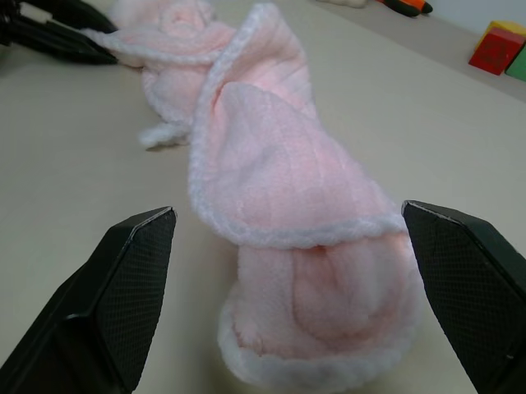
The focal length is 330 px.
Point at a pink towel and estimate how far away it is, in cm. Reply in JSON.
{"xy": [320, 312], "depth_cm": 12.6}
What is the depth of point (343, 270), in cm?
12.8
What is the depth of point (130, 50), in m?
0.248
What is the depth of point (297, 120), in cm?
16.4
